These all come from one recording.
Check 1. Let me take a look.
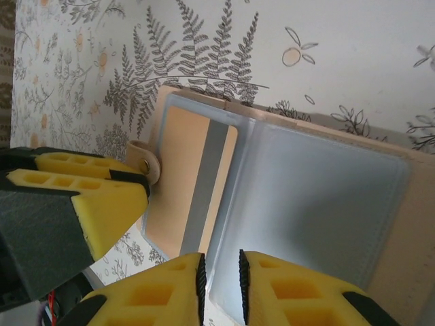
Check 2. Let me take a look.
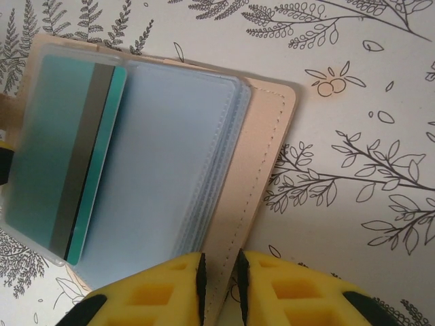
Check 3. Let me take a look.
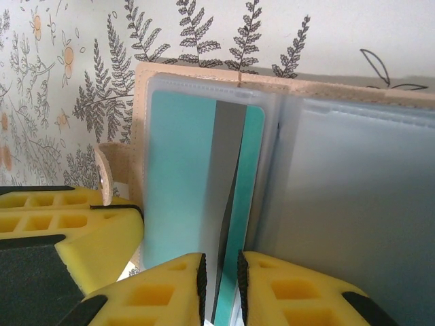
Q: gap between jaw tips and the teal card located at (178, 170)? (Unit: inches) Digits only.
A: 1.6
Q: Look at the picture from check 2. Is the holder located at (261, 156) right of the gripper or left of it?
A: right
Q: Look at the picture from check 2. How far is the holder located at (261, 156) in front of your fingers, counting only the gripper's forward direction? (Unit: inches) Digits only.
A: 0.5
